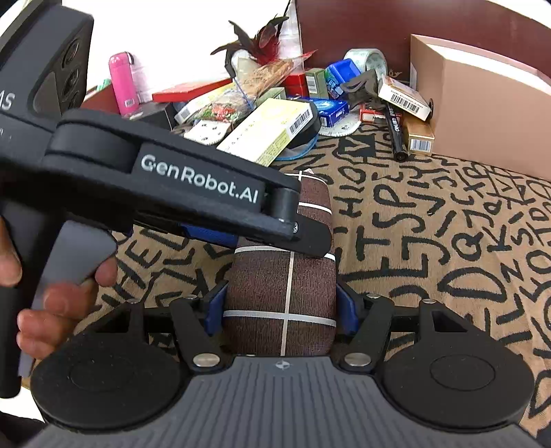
depth reading for the tan box at column 482, row 113 - 192 millimeters
the pink bottle at column 122, row 83 depth - 531 millimeters
the spot at column 370, row 379 camera distance - 50 millimeters
the spot at column 372, row 13 camera depth - 333 millimeters
